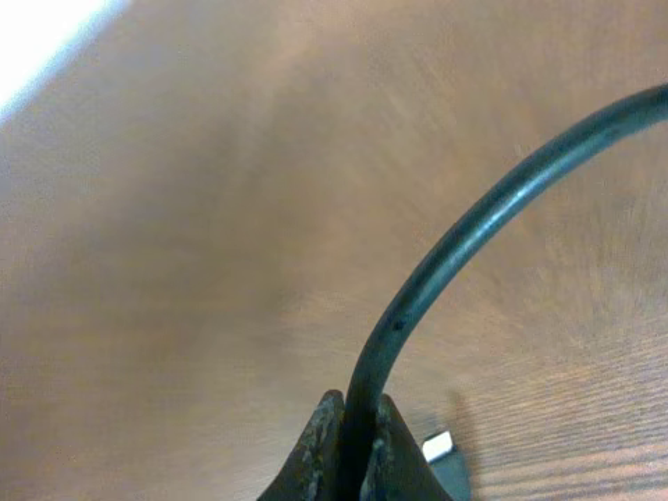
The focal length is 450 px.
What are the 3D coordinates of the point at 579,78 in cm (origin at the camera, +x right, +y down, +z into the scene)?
(10.8, -7.6, 19.1)

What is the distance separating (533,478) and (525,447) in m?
0.014

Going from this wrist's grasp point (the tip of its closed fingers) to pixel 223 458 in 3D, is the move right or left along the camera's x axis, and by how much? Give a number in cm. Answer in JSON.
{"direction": "left", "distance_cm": 7.4}

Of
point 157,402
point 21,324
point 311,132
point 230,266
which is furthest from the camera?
point 21,324

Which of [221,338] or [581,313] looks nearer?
[581,313]

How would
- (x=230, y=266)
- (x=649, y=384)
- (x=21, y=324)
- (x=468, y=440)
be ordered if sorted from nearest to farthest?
(x=649, y=384), (x=468, y=440), (x=230, y=266), (x=21, y=324)

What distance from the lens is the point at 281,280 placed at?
0.264 metres

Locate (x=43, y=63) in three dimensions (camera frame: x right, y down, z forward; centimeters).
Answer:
(-22.7, -14.7, 36.8)

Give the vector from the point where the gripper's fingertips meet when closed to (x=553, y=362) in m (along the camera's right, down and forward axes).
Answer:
(0.092, 0.016, 0.102)

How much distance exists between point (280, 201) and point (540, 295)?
0.149 m

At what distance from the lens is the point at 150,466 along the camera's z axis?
1.027ft

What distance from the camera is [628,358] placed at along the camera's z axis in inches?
7.19

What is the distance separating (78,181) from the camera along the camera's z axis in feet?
1.141

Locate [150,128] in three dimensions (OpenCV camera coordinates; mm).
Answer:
(-123, -82, 313)

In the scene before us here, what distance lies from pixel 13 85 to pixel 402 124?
346 mm

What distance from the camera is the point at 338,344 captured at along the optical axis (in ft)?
0.809

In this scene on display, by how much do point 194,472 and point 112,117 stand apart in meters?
0.249

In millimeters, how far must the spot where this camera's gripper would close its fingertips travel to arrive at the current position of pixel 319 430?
23

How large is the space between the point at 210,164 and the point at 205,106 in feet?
0.124

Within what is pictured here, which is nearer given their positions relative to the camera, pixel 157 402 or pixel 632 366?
pixel 632 366

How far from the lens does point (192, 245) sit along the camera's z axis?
0.968 ft

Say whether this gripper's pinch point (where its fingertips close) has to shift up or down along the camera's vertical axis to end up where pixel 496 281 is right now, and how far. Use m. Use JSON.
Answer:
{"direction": "up", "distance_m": 0.020}

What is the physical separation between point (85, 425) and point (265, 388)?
16.8cm

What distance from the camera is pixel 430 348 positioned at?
22.3cm

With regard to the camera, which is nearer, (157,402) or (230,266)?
(230,266)

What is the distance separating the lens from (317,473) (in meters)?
0.061

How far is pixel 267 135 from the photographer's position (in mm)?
268
